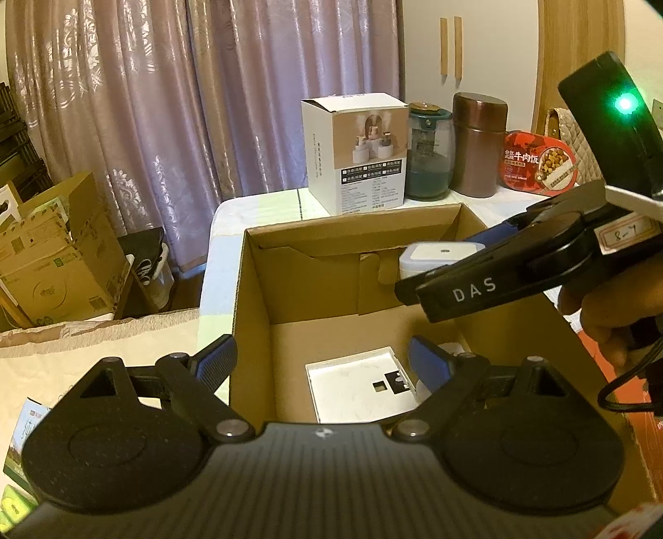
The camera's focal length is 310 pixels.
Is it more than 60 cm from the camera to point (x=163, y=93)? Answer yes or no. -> Yes
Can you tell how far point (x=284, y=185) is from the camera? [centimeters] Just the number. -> 140.5
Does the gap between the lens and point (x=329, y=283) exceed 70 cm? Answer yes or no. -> No
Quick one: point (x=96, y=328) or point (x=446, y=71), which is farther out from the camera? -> point (x=446, y=71)
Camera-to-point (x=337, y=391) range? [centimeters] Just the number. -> 26.1
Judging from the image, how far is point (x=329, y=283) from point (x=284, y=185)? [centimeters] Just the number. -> 117.5
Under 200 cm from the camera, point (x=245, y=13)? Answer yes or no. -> Yes
